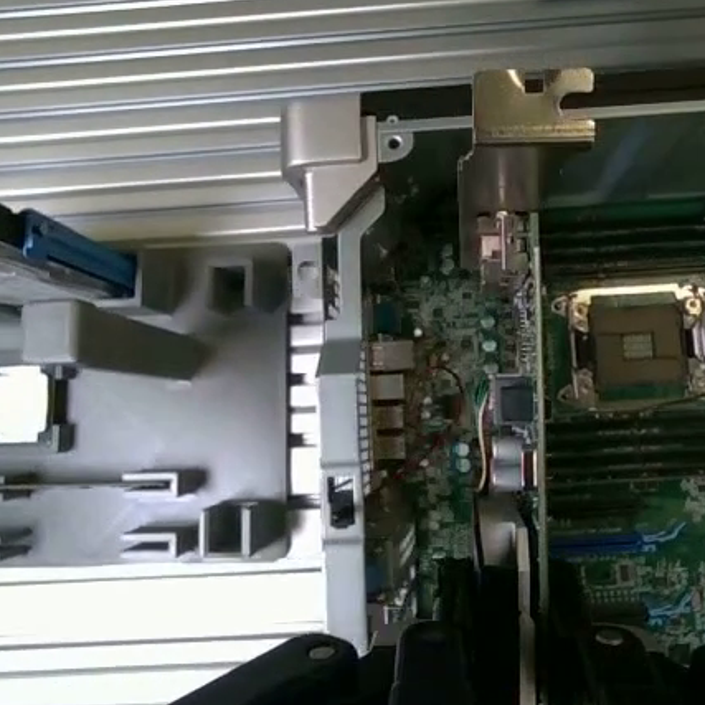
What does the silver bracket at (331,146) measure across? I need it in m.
0.04 metres
